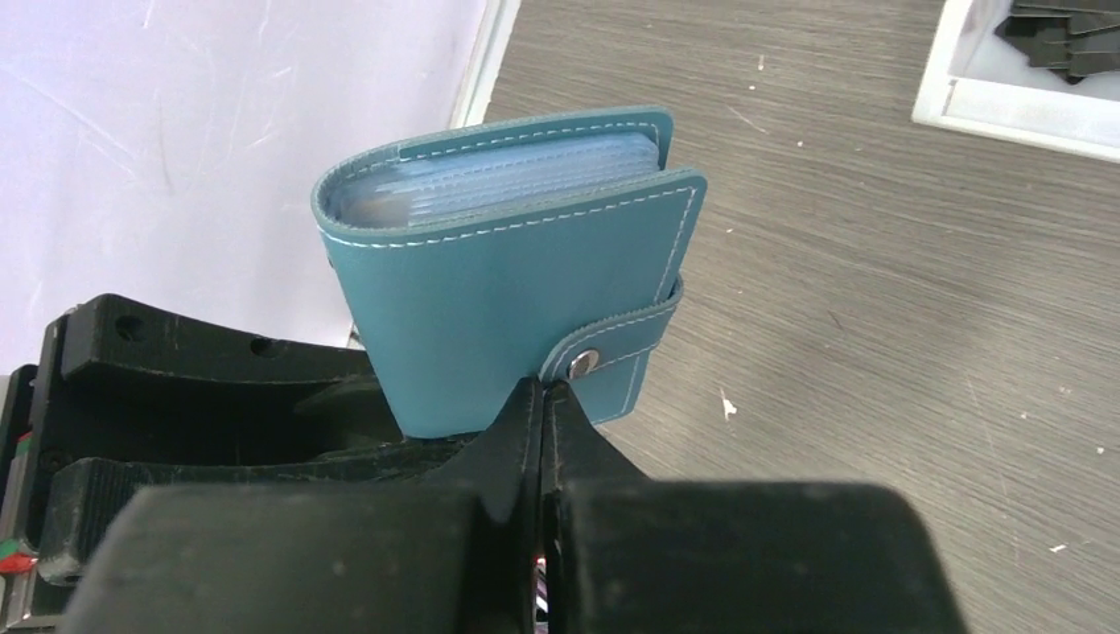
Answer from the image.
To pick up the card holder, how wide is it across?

approx. 7.1 centimeters

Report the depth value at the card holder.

approx. 10.2 centimeters

